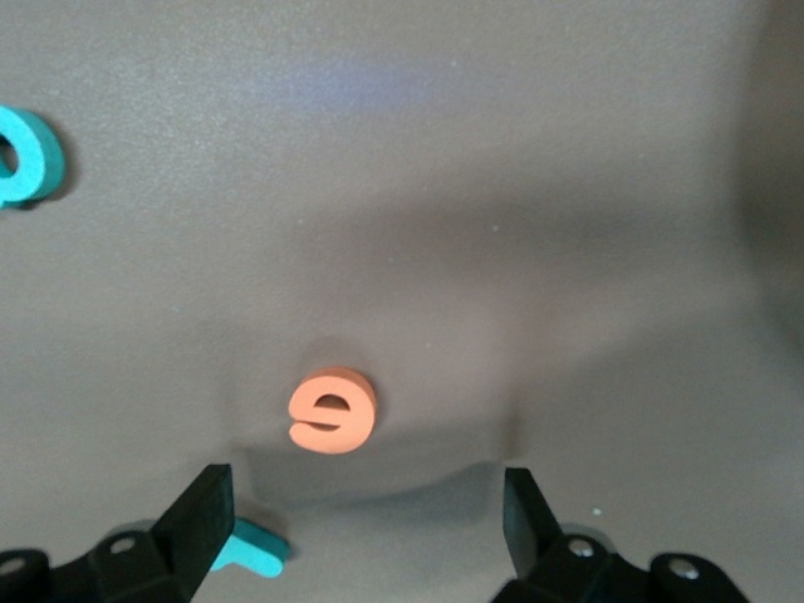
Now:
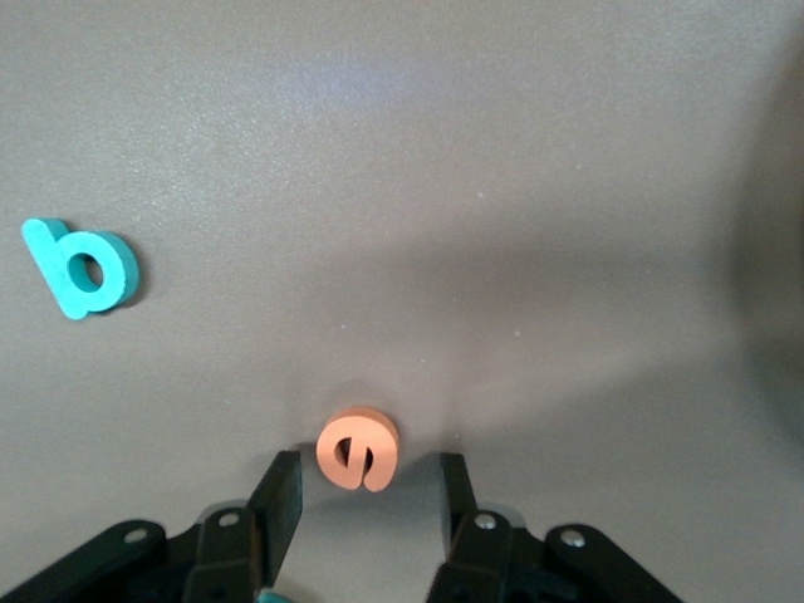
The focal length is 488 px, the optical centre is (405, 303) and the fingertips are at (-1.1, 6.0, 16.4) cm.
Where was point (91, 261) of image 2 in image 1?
[5, 143]
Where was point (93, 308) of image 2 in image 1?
[6, 197]
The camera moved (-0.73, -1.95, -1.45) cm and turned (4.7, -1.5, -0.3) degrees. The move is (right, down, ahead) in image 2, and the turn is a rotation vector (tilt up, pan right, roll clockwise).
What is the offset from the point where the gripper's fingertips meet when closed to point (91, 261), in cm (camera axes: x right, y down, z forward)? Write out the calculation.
Same point in image 1: (5, 143)
Lens distortion: small
Corrected for the turn = (5, 143) rotated by (-4.7, 1.5, 0.3) degrees = (35, 187)
Shift in y = 187 - 261 = -74 px
Pixels from centre = 187 - 303 = -116 px
Depth = (focal length × move down - pixels from centre × move ahead) / shift = (488 × (-1.95) - (-116) × (-1.45)) / (-74) = (-951.6 - 168.2) / (-74) = -1119.8 / (-74) = 15.1 cm
Right of the camera = (x - centre x) × depth / focal length = (91 - 405) × 15.1 / 488 = -9.7 cm
Down from the camera = (y - centre y) × depth / focal length = (261 - 303) × 15.1 / 488 = -1.3 cm
Offset = (right, down, depth) - fingertips = (-9.7, -1.3, 15.1) - (-1.1, 6.0, 16.4) = (-8.6, -7.3, -1.3) cm
Between the fingers? no
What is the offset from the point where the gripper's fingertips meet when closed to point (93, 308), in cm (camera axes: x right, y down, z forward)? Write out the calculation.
Same point in image 1: (6, 197)
Lens distortion: small
Corrected for the turn = (6, 197) rotated by (-4.7, 1.5, 0.3) degrees = (33, 238)
Shift in y = 238 - 308 = -70 px
Pixels from centre = 238 - 303 = -65 px
Depth = (focal length × move down - pixels from centre × move ahead) / shift = (488 × (-1.95) - (-65) × (-1.45)) / (-70) = (-951.6 - 94.25) / (-70) = -1045.85 / (-70) = 14.9 cm
Right of the camera = (x - centre x) × depth / focal length = (93 - 405) × 14.9 / 488 = -9.5 cm
Down from the camera = (y - centre y) × depth / focal length = (308 - 303) × 14.9 / 488 = 0.2 cm
Offset = (right, down, depth) - fingertips = (-9.5, 0.2, 14.9) - (-1.1, 6.0, 16.4) = (-8.4, -5.8, -1.5) cm
Between the fingers? no
